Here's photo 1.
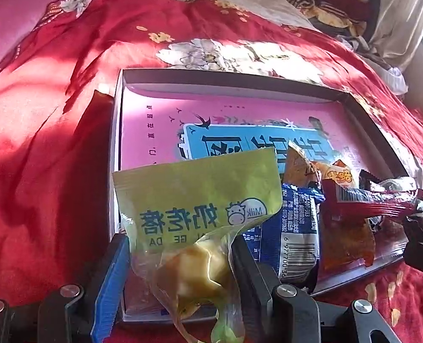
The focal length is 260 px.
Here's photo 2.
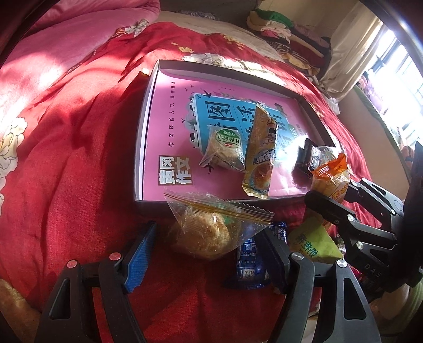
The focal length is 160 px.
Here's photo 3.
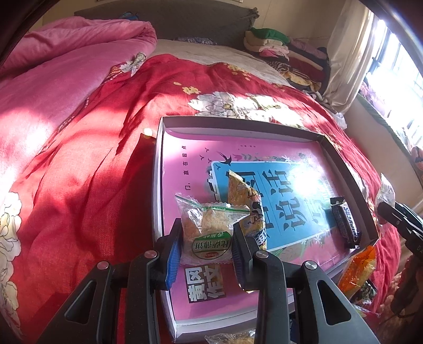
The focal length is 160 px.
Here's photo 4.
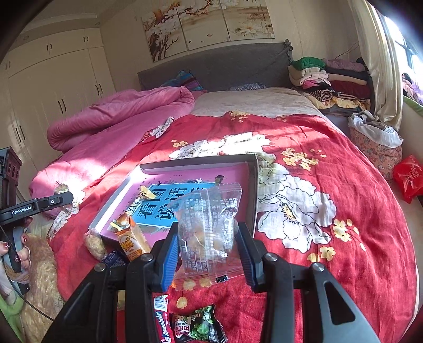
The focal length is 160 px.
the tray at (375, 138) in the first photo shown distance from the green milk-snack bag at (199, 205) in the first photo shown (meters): 0.283
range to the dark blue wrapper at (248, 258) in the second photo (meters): 0.118
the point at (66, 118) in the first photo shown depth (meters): 0.199
